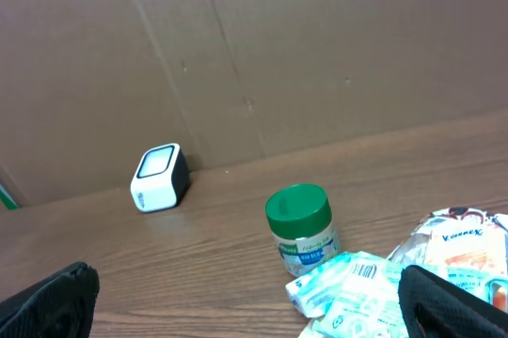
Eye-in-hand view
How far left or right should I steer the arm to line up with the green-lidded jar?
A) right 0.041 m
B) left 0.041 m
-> A
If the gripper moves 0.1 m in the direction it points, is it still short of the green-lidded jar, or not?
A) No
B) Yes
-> B
